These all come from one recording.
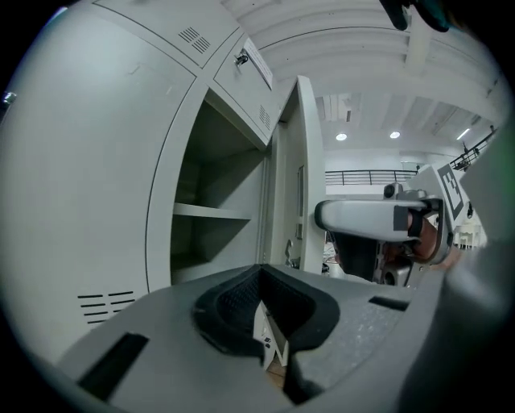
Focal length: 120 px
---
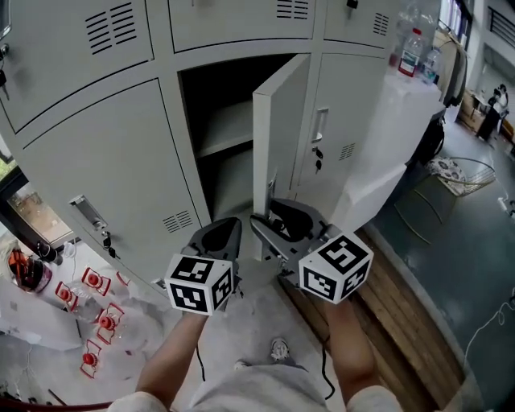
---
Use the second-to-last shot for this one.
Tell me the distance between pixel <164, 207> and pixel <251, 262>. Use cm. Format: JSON {"answer_cm": 31.5}
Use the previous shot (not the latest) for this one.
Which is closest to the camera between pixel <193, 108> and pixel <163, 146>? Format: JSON {"answer": "pixel <163, 146>"}
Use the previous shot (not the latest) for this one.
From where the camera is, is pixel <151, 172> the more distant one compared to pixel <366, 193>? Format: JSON {"answer": false}
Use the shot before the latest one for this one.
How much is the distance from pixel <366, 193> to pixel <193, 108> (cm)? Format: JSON {"answer_cm": 694.7}
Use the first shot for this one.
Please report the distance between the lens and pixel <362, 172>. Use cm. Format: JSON {"answer_cm": 480.1}
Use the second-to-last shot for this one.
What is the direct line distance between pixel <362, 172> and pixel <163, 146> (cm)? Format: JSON {"answer_cm": 719.0}
